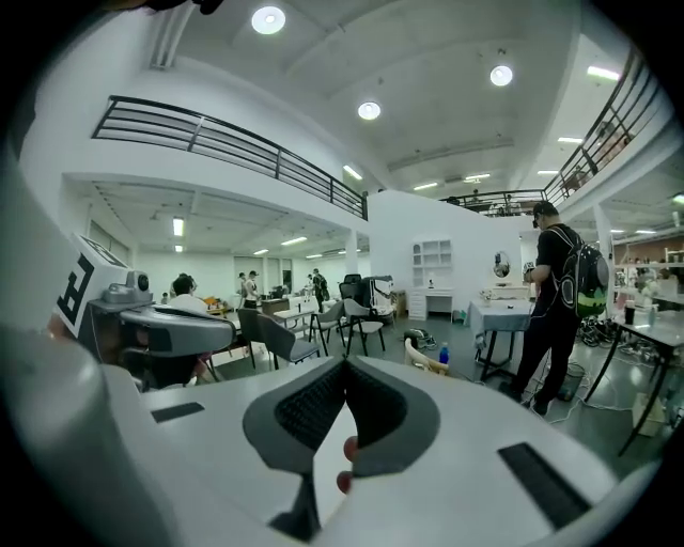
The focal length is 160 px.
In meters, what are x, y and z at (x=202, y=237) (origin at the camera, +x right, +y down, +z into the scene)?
(-4.466, -1.170, 4.007)

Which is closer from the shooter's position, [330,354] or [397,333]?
[330,354]

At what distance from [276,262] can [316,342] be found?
4.424 m

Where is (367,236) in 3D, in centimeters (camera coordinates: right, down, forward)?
(68.9, -122.7, 503.9)

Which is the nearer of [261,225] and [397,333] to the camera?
[397,333]

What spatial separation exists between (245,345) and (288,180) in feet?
10.607

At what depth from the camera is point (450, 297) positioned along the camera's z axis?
352.0 cm

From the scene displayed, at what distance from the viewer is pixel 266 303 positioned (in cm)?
469.3

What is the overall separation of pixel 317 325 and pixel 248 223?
3.301 metres

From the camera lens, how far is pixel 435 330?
2882 millimetres

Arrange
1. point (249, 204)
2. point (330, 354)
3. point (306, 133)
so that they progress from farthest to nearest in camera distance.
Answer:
1. point (306, 133)
2. point (249, 204)
3. point (330, 354)

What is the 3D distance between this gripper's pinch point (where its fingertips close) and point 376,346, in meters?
2.623

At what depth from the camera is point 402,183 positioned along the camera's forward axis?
24.846 feet

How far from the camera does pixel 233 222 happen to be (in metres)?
3.475

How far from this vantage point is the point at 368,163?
534.5cm

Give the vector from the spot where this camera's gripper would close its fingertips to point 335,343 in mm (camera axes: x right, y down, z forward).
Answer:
(-171, 1110, 2511)

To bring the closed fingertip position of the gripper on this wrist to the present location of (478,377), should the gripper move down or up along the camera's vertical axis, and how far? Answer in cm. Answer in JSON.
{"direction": "down", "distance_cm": 108.9}

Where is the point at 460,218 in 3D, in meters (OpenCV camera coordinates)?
(2.861, -1.417, 3.421)

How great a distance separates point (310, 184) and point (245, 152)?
164.5cm

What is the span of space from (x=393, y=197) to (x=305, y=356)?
468.6 cm

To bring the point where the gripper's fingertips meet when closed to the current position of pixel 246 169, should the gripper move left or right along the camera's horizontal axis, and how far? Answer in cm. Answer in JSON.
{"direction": "left", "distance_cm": 153.4}

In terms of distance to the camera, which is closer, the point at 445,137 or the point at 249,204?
the point at 249,204

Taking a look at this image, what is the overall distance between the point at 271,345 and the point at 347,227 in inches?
136.13

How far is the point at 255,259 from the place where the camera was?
5899mm

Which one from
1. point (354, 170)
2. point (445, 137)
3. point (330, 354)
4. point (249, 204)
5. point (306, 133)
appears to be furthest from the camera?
point (354, 170)

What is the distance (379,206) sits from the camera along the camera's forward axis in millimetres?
4698

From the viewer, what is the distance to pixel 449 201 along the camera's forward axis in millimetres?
4905
